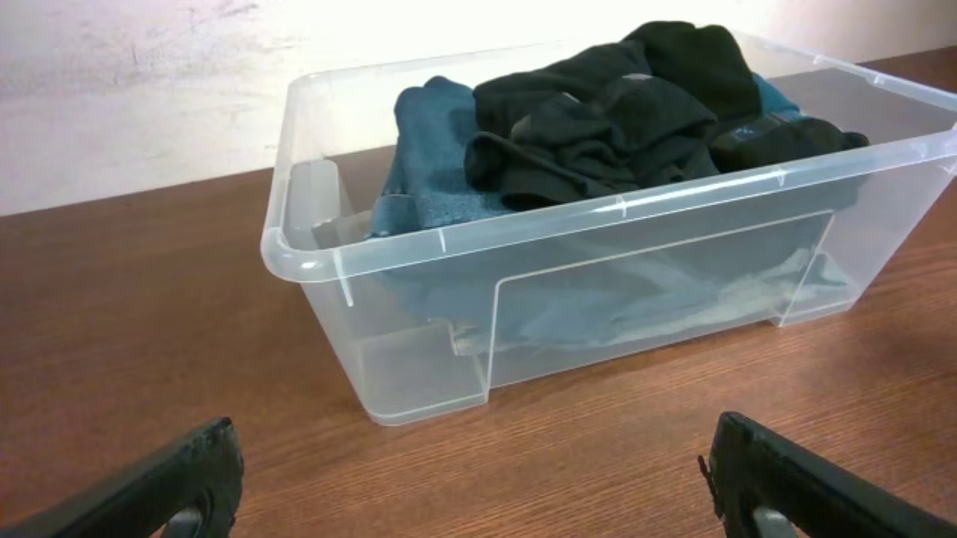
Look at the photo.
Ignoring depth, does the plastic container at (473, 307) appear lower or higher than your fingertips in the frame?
higher
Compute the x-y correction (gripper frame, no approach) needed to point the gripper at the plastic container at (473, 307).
left: 0.003m; down: 0.048m
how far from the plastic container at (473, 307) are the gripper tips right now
approx 0.143m
